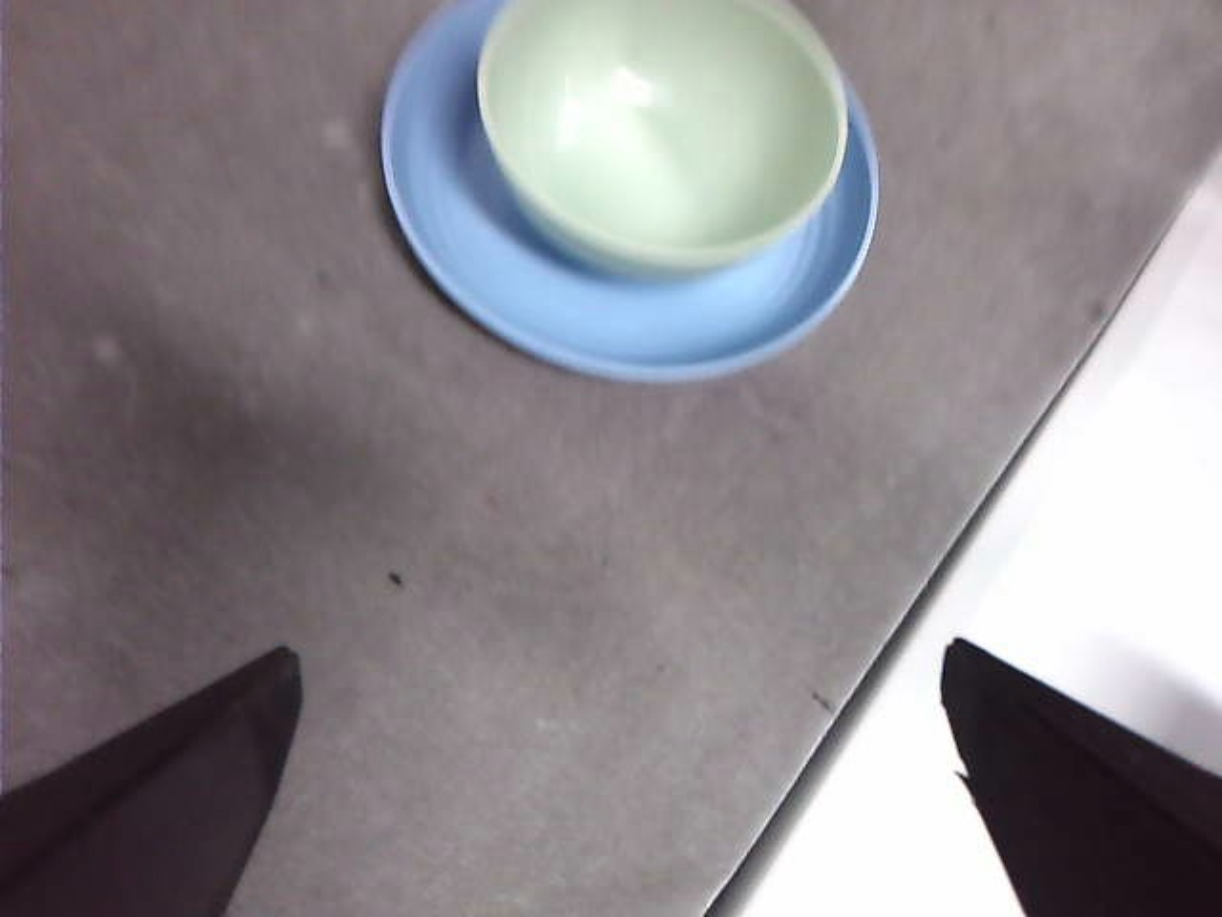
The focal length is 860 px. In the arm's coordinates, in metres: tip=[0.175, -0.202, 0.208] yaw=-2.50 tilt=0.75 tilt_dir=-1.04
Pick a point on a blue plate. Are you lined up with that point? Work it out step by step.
Blue plate: pixel (583, 319)
Spot straight below the gripper: (572, 750)
Error right in the picture: about 0.001 m
Error up in the picture: about 0.160 m
Picture right, in the arm's axes = (cos(yaw), sin(yaw)) = (cos(-2.50), sin(-2.50)) = (-0.801, -0.598)
Picture up, in the arm's axes = (-sin(yaw), cos(yaw)) = (0.598, -0.801)
Move = error right * picture right + error up * picture up = 0.001 * (-0.801, -0.598) + 0.160 * (0.598, -0.801) = (0.095, -0.129) m
Goal = tip + move = (0.175, -0.202) + (0.095, -0.129) = (0.270, -0.331) m
Distance to move = sqrt(0.095^2 + (-0.129)^2) = 0.160 m
Lined up (within 0.02 m)? 0.160 >= 0.02, so no
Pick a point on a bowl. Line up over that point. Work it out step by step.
Bowl: pixel (669, 134)
Spot straight below the gripper: (572, 750)
Error right in the picture: about 0.037 m
Error up in the picture: about 0.251 m
Picture right, in the arm's axes = (cos(yaw), sin(yaw)) = (cos(-2.50), sin(-2.50)) = (-0.801, -0.598)
Picture up, in the arm's axes = (-sin(yaw), cos(yaw)) = (0.598, -0.801)
Move = error right * picture right + error up * picture up = 0.037 * (-0.801, -0.598) + 0.251 * (0.598, -0.801) = (0.120, -0.223) m
Goal = tip + move = (0.175, -0.202) + (0.120, -0.223) = (0.295, -0.425) m
Distance to move = sqrt(0.120^2 + (-0.223)^2) = 0.253 m
Lined up to begin with (within 0.02 m)? 0.253 >= 0.02, so no
